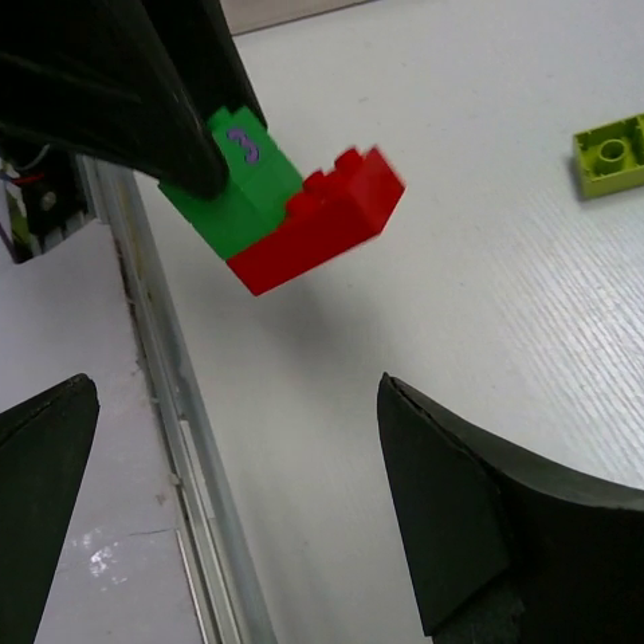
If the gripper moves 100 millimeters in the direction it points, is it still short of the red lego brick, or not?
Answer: no
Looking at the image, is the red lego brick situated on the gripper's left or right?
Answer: right
